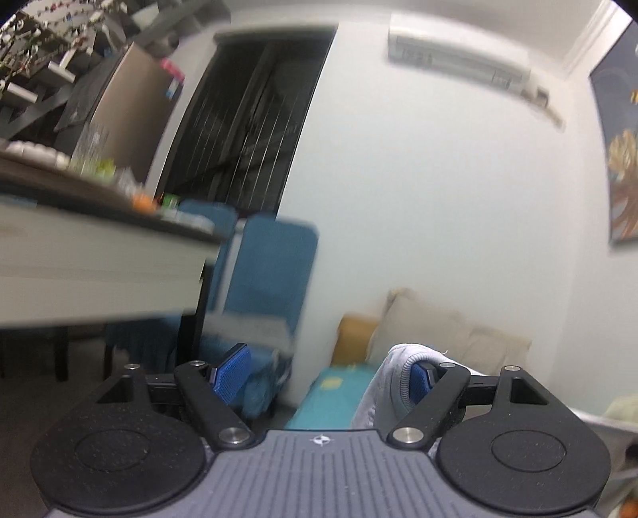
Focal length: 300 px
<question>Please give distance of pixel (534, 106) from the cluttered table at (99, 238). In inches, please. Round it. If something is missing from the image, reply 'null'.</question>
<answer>79 inches</answer>
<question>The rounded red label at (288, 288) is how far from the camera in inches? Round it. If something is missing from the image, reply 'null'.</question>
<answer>null</answer>
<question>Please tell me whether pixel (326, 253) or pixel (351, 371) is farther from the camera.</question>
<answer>Pixel (326, 253)</answer>
